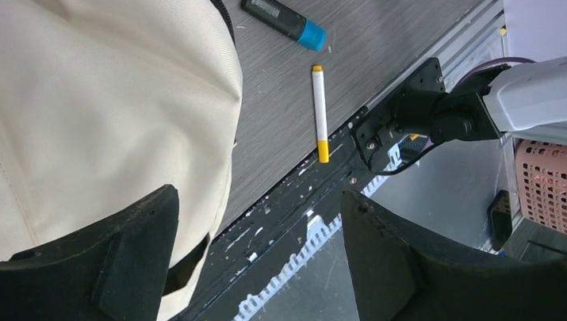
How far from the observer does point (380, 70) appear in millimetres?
481

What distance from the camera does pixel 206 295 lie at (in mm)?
396

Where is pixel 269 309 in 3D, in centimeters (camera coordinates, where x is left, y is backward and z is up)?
(2.0, -45.9, -19.8)

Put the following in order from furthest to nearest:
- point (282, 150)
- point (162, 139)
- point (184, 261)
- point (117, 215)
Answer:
point (282, 150)
point (184, 261)
point (162, 139)
point (117, 215)

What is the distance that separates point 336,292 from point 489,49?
0.507m

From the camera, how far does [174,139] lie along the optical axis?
0.679ft

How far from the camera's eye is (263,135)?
1.287ft

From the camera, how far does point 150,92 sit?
183mm

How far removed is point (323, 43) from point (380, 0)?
11.1 centimetres

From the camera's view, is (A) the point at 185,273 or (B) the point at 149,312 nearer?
(B) the point at 149,312

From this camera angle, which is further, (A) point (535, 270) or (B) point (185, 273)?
(B) point (185, 273)

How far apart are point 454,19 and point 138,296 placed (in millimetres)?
614

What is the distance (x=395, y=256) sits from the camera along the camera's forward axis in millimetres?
89

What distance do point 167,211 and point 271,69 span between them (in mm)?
279

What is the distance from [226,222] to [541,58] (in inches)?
25.16

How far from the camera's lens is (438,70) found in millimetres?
543

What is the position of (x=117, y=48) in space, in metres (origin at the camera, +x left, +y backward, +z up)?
(0.091, -0.180, 0.061)

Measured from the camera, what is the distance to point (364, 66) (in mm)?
461

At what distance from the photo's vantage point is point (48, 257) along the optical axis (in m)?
0.068

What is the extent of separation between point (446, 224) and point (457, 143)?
161 mm

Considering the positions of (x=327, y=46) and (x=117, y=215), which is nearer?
(x=117, y=215)

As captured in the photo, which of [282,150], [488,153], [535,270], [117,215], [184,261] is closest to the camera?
[535,270]

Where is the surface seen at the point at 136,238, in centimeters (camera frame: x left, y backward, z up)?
(4.3, -9.7, -2.2)
